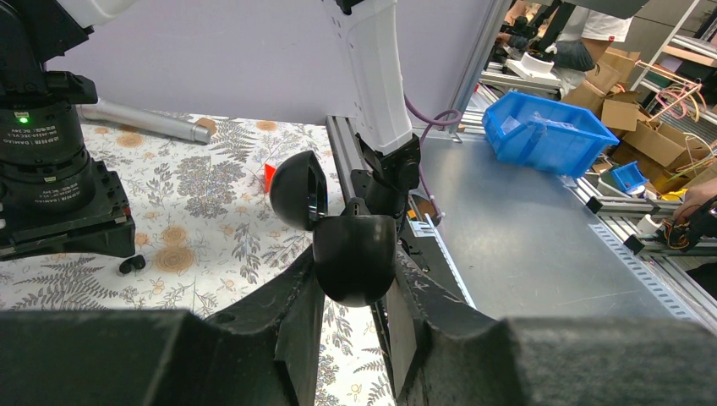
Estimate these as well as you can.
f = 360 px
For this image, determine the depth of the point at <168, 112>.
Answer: Looks like 0.718 meters.
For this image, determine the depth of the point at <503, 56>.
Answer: Looks like 1.350 meters.
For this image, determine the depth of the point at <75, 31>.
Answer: Looks like 0.232 meters.
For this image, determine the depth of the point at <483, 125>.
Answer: Looks like 0.945 meters.
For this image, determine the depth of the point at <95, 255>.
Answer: Looks like 0.420 meters.
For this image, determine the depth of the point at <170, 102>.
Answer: Looks like 0.710 meters.
